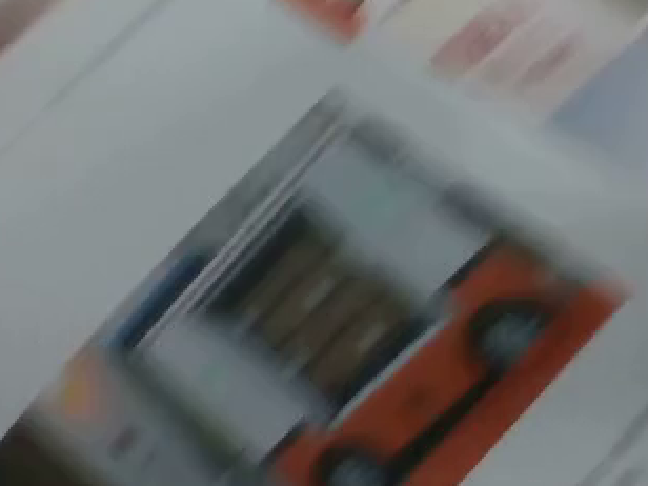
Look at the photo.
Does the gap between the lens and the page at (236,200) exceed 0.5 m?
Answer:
Nope.
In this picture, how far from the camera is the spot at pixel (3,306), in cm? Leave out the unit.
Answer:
30.9
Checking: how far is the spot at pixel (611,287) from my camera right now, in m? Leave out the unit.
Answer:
0.310
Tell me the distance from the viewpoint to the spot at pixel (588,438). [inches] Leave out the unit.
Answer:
11.6
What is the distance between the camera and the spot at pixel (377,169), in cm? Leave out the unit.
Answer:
32.6
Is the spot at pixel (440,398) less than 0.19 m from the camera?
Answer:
Nope.
